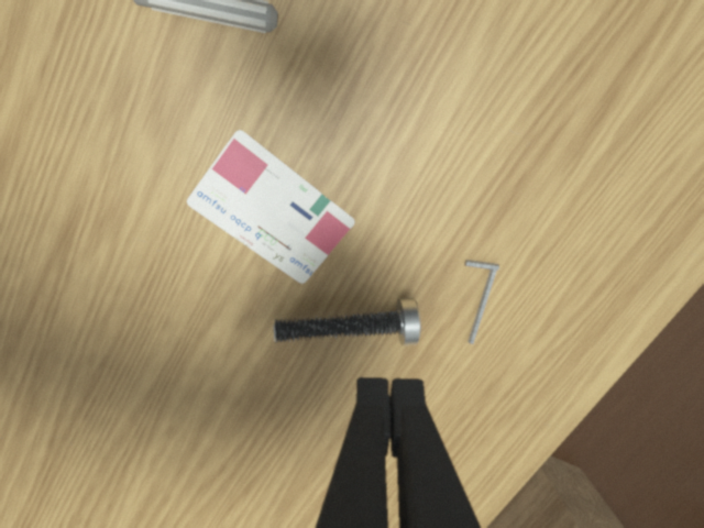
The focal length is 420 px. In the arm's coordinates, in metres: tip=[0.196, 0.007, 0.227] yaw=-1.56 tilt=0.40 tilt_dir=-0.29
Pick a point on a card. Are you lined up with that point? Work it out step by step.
Card: pixel (270, 208)
Where the gripper would land: (346, 238)
Error right in the picture ≈ -0.046 m
Error up in the picture ≈ 0.020 m
Picture right, in the arm's axes = (cos(yaw), sin(yaw)) = (cos(-1.56), sin(-1.56)) = (0.011, -1.000)
Picture up, in the arm's axes = (-sin(yaw), cos(yaw)) = (1.000, 0.011)
Move = error right × picture right + error up × picture up = -0.046 × (0.011, -1.000) + 0.020 × (1.000, 0.011) = (0.019, 0.046) m
Goal = tip + move = (0.196, 0.007) + (0.019, 0.046) = (0.215, 0.053) m
Distance to move = √(0.019² + 0.046²) = 0.050 m
Lined up (within 0.02 m)? 0.050 ≥ 0.02, so no
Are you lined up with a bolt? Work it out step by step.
Bolt: pixel (356, 325)
Where the gripper would land: (346, 238)
Error right in the picture ≈ 0.005 m
Error up in the picture ≈ -0.050 m
Picture right, in the arm's axes = (cos(yaw), sin(yaw)) = (cos(-1.56), sin(-1.56)) = (0.011, -1.000)
Picture up, in the arm's axes = (-sin(yaw), cos(yaw)) = (1.000, 0.011)
Move = error right × picture right + error up × picture up = 0.005 × (0.011, -1.000) + (-0.050) × (1.000, 0.011) = (-0.050, -0.006) m
Goal = tip + move = (0.196, 0.007) + (-0.050, -0.006) = (0.146, 0.001) m
Distance to move = √((-0.050)² + (-0.006)²) = 0.050 m
Lined up (within 0.02 m)? 0.050 ≥ 0.02, so no
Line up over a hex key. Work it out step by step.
Hex key: pixel (484, 295)
Where the gripper would land: (346, 238)
Error right in the picture ≈ 0.094 m
Error up in the picture ≈ -0.040 m
Picture right, in the arm's axes = (cos(yaw), sin(yaw)) = (cos(-1.56), sin(-1.56)) = (0.011, -1.000)
Picture up, in the arm's axes = (-sin(yaw), cos(yaw)) = (1.000, 0.011)
Move = error right × picture right + error up × picture up = 0.094 × (0.011, -1.000) + (-0.040) × (1.000, 0.011) = (-0.039, -0.094) m
Goal = tip + move = (0.196, 0.007) + (-0.039, -0.094) = (0.157, -0.087) m
Distance to move = √((-0.039)² + (-0.094)²) = 0.102 m
Lined up to begin with (within 0.02 m)? 0.102 ≥ 0.02, so no
